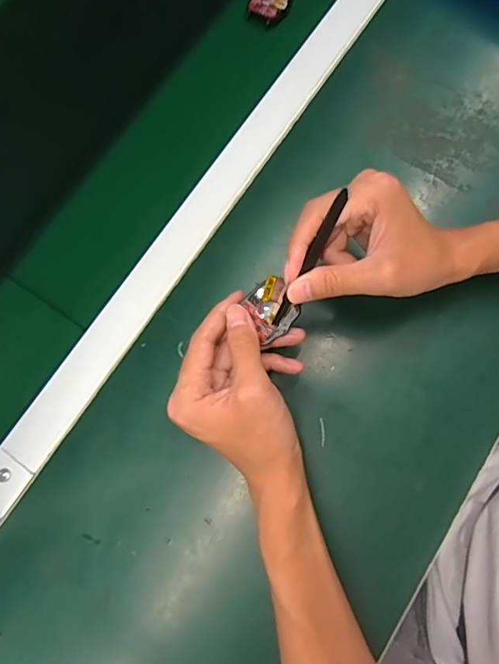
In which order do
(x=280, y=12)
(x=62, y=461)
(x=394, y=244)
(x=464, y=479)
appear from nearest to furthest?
(x=394, y=244)
(x=464, y=479)
(x=62, y=461)
(x=280, y=12)

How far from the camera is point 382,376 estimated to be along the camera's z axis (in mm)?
381

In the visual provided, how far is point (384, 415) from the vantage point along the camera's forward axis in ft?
1.231

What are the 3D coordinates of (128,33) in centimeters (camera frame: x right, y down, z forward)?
(-32.1, -80.4, 122.8)

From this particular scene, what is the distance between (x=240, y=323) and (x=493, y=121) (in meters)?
0.318

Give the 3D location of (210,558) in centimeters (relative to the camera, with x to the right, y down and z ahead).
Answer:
(-2.9, 17.5, 37.2)

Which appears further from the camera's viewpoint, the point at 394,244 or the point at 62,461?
the point at 62,461

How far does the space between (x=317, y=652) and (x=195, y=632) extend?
109 millimetres

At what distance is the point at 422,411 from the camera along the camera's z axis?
0.370m

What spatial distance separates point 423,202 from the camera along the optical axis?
40.5cm

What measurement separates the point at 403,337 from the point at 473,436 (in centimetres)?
9.6

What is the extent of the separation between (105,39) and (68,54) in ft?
0.359

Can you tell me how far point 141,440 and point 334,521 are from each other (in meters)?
0.169

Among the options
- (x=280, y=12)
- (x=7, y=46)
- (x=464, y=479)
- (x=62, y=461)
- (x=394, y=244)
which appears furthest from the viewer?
(x=7, y=46)

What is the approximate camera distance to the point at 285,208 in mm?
419

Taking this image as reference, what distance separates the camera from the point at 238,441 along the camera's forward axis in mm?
307

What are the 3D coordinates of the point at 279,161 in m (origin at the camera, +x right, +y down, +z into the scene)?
(0.029, -0.162, 0.427)

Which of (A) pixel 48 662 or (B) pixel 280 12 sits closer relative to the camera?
(A) pixel 48 662

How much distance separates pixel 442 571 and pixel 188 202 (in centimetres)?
44.6

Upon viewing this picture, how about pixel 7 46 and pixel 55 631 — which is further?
pixel 7 46

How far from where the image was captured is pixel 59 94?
1312 mm

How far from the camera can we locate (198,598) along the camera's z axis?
37.0cm

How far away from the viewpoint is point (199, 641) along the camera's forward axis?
0.365 meters
